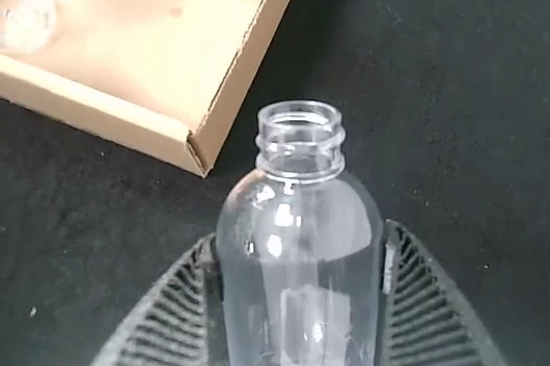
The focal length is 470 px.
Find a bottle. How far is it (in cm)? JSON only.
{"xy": [301, 225], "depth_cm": 11.5}
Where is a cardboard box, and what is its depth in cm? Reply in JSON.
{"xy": [148, 64], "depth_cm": 23.1}
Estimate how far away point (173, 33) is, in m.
0.237
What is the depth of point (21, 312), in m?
0.199
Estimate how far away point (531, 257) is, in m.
0.220
